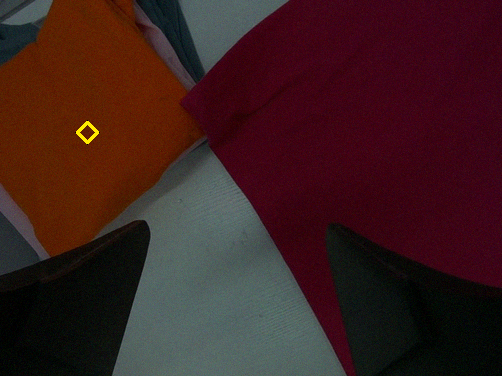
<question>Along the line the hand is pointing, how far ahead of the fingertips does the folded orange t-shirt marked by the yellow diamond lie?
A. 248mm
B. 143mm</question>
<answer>B. 143mm</answer>
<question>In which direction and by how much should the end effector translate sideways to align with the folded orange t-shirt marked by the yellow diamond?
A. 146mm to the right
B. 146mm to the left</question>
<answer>B. 146mm to the left</answer>
